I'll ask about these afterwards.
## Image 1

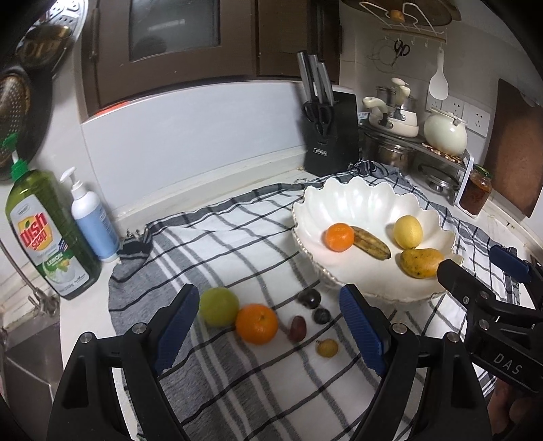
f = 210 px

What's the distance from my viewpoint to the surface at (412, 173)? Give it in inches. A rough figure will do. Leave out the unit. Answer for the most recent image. 23
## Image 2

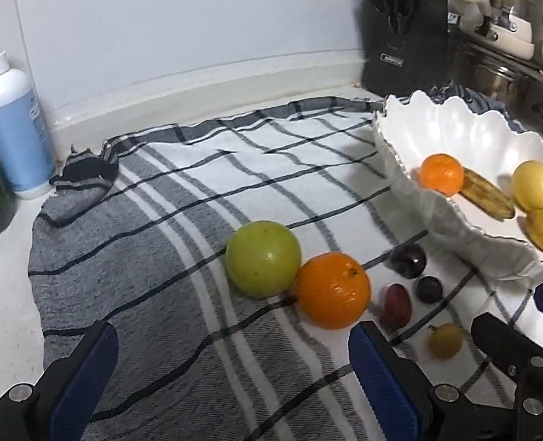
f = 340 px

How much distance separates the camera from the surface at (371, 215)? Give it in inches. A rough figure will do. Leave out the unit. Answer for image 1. 15
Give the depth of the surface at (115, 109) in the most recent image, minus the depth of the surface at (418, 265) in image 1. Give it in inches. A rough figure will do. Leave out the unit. 4
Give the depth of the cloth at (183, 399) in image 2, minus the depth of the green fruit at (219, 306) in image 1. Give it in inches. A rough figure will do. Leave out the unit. -2
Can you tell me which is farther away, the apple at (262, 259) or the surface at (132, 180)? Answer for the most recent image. surface at (132, 180)
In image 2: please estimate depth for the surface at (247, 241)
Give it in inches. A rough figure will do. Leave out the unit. 8
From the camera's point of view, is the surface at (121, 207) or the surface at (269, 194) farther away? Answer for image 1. surface at (269, 194)
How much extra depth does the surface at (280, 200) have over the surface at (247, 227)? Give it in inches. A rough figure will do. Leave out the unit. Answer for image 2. 4
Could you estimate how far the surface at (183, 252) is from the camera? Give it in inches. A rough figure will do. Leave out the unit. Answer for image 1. 13
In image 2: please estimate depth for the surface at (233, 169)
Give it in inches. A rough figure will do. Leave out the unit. 13
